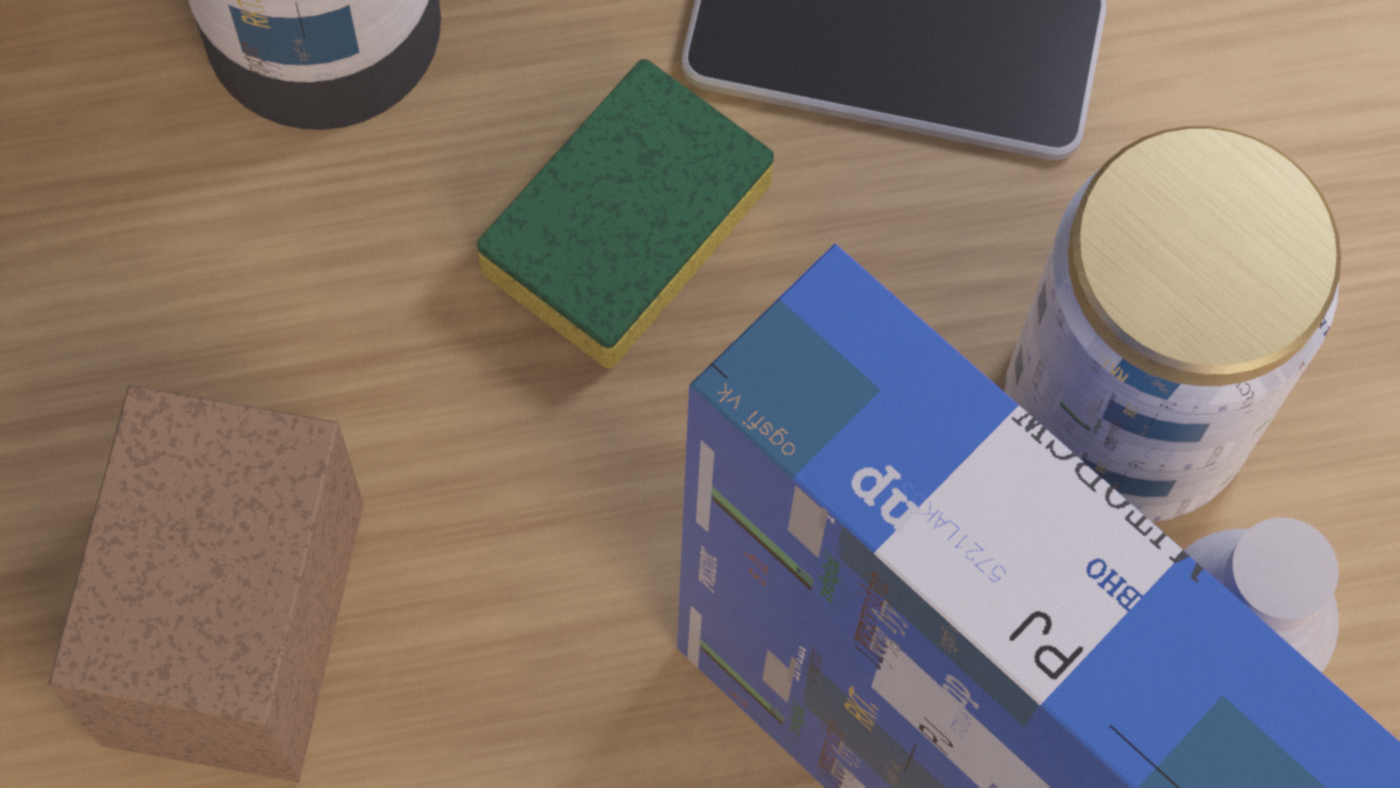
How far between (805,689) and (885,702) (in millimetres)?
66

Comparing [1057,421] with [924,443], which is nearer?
[924,443]

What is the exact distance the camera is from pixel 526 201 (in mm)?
975

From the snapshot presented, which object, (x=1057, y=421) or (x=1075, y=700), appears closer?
(x=1075, y=700)

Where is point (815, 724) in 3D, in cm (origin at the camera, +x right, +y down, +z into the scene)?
(3.6, 10.4, 87.3)

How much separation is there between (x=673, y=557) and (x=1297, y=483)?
22.1 cm

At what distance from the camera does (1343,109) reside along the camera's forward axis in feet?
3.356

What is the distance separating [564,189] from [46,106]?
19.7 cm

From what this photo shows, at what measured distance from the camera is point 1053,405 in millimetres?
907

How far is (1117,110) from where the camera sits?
1.021m

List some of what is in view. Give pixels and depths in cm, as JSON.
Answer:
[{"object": "jar", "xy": [1178, 312], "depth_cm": 83.4}]

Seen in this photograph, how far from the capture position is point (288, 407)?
3.202 ft

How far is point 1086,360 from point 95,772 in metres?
0.358

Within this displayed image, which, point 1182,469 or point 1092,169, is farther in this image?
point 1092,169

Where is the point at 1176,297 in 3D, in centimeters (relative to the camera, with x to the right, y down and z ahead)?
(14.3, -2.9, 83.6)

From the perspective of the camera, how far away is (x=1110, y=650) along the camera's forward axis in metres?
0.676

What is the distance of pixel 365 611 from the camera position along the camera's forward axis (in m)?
0.952

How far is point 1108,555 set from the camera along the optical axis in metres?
0.684
